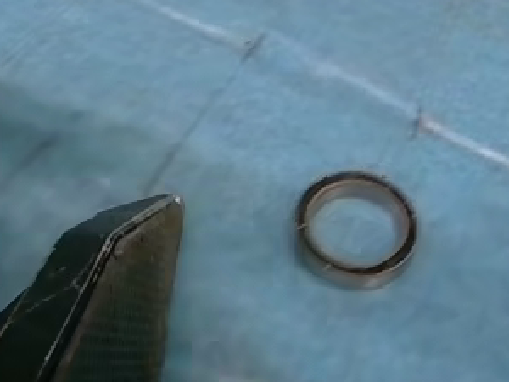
1. How many inches is the round grey metal disc assembly from the camera along each axis? The axes are x right, y down, z forward; give signed x, y, z.
0.3, 0.2, 4.4
